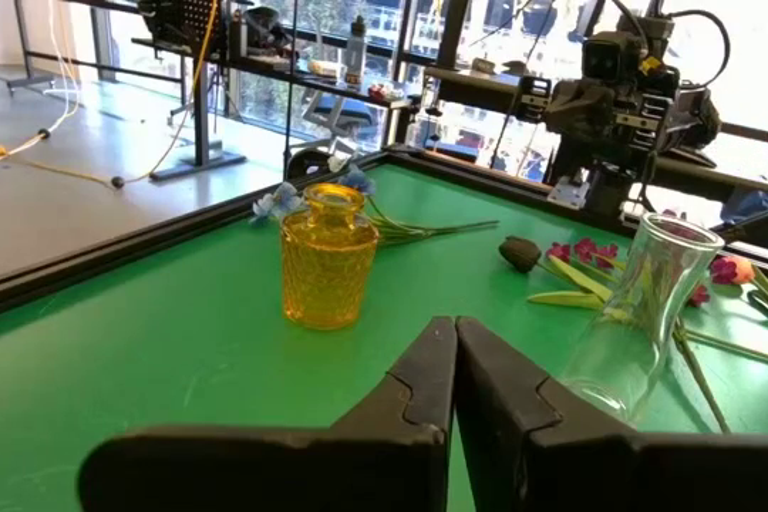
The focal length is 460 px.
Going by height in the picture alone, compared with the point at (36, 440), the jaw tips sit higher.
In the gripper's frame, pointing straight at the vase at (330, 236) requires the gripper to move down.
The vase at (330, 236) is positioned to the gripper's left.
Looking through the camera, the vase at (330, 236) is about 333 mm away.
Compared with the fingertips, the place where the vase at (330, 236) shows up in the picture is higher.
